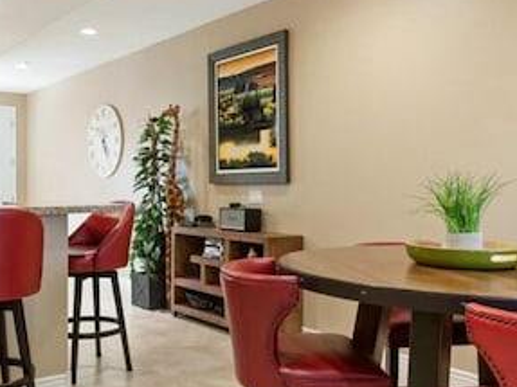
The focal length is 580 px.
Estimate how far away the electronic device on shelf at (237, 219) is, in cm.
454.9
